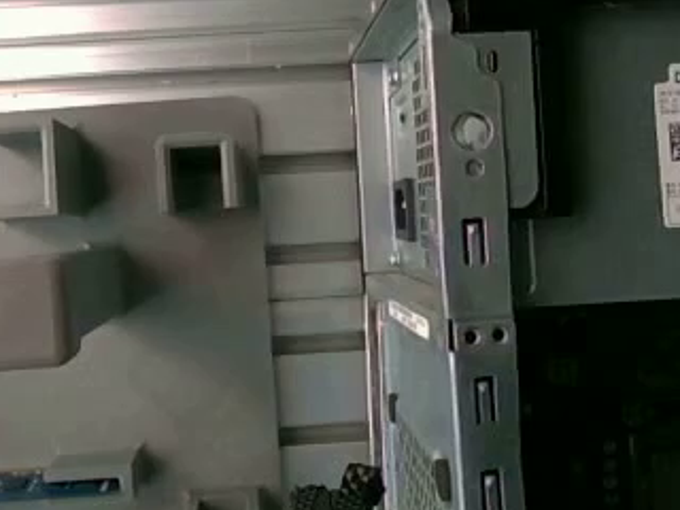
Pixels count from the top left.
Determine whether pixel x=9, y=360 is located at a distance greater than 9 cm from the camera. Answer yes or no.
Yes
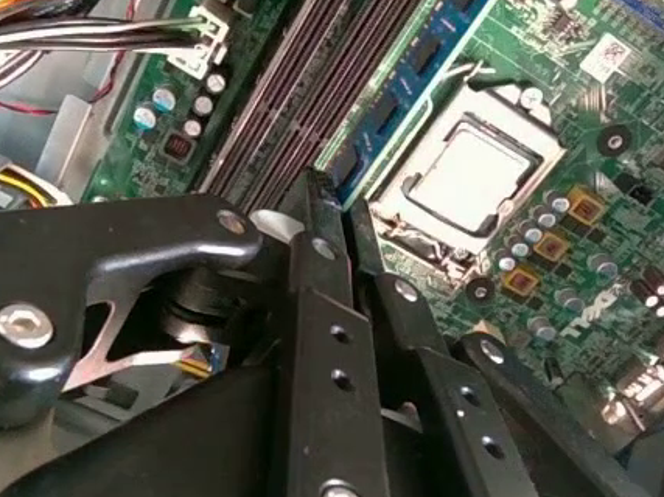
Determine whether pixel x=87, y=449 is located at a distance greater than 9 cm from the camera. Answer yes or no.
No
